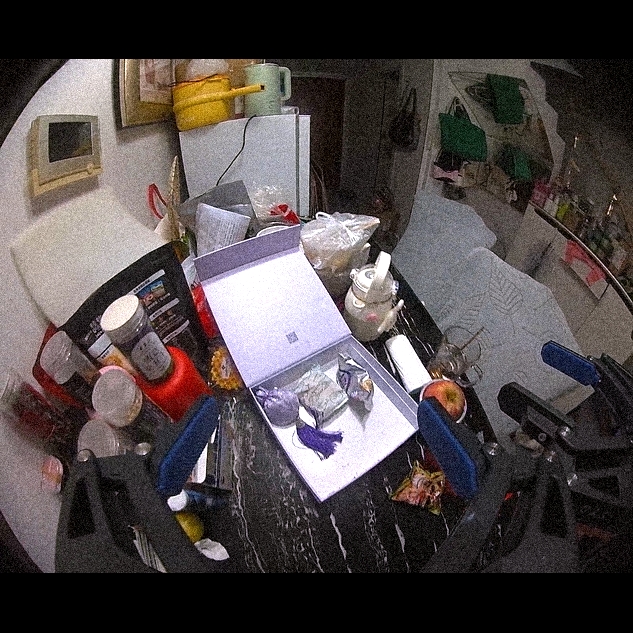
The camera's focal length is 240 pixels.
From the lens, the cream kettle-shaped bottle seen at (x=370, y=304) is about 44 cm away.
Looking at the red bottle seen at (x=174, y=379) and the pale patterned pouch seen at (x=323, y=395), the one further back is the pale patterned pouch.
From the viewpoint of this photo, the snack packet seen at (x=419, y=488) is 29 cm away.
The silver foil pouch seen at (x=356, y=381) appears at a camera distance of 40 cm.
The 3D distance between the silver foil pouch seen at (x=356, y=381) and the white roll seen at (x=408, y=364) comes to 13 cm.
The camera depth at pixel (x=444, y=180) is 144 cm.
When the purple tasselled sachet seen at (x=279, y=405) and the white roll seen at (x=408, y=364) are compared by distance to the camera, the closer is the purple tasselled sachet.
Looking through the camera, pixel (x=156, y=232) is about 50 cm away.
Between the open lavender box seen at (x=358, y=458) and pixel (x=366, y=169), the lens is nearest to the open lavender box seen at (x=358, y=458).
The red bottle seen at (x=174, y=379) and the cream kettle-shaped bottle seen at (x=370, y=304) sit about 35 cm from each other.
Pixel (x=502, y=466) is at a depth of 5 cm.
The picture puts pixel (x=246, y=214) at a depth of 51 cm.
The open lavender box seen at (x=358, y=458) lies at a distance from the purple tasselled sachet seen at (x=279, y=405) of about 16 cm.
